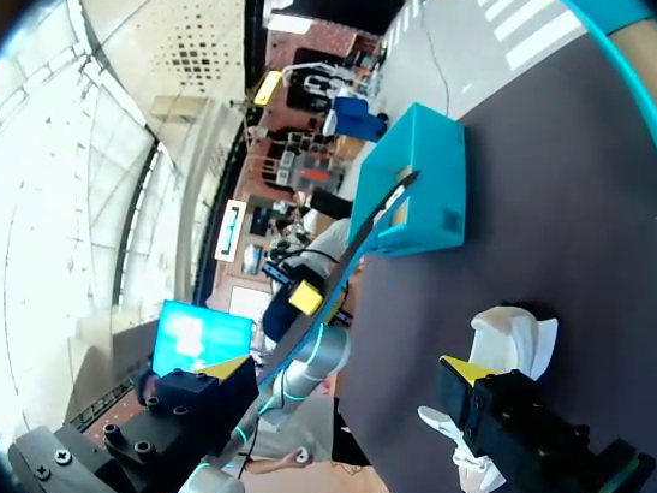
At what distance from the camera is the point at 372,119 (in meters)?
3.31

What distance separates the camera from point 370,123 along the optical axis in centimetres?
331.3

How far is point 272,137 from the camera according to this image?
662.4cm

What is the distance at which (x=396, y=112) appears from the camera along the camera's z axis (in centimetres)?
312.0

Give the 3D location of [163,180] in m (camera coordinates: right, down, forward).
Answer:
(-4.183, -1.736, 5.301)

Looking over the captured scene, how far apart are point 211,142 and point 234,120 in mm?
1050

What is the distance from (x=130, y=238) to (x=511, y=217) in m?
6.47

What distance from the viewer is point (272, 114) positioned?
6242mm

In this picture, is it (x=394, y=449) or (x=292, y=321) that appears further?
(x=394, y=449)

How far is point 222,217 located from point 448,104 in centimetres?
638.0

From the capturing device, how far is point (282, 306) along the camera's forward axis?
12.86 inches

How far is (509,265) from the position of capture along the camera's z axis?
1.064 ft

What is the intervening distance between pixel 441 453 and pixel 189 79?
7365 millimetres

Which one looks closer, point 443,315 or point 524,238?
point 524,238

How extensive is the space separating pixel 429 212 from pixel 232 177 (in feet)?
24.39

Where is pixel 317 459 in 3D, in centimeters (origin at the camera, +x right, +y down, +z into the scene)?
(-7.0, 95.3, 84.2)

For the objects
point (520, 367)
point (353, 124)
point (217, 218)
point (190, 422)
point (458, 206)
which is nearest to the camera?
point (190, 422)

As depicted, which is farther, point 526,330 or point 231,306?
point 231,306

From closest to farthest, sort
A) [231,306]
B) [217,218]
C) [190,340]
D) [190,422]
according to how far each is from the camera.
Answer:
[190,422], [190,340], [231,306], [217,218]

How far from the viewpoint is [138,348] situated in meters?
4.34

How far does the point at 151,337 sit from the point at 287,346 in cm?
668.8

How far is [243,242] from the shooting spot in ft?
21.99

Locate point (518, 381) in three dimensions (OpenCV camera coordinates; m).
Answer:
(0.064, 0.045, 0.058)
